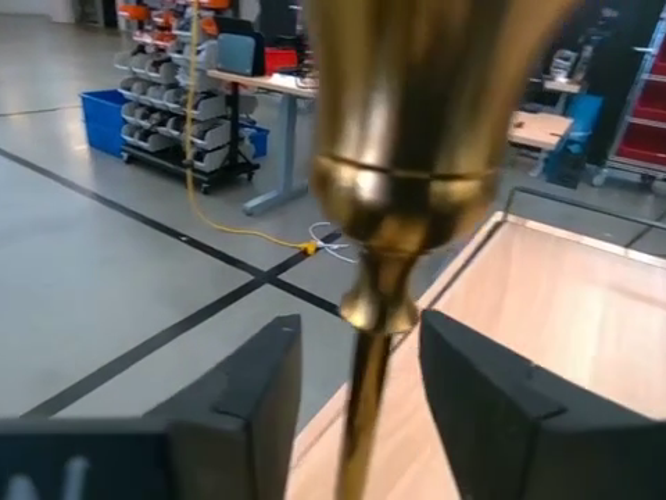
Is the gap between the camera and pixel 231,57 smaller than 100 centimeters? Answer yes or no.
Answer:
No
Is pixel 565,185 in front of pixel 361,318, as seen from the camera? Answer yes or no.
Answer:
No
Checking: how far is pixel 522,259 from my camera right now? Tell me briefly.
Answer:
Pixel 522,259 sits about 34.0 centimeters away.
Please report the distance between the lens and pixel 408,447. Tell me briefly.
Answer:
The camera is 17.7 centimeters from pixel 408,447.
How far from pixel 522,259 is pixel 361,318? Tell me briefly.
Answer:
Estimated: 28.5 centimeters.
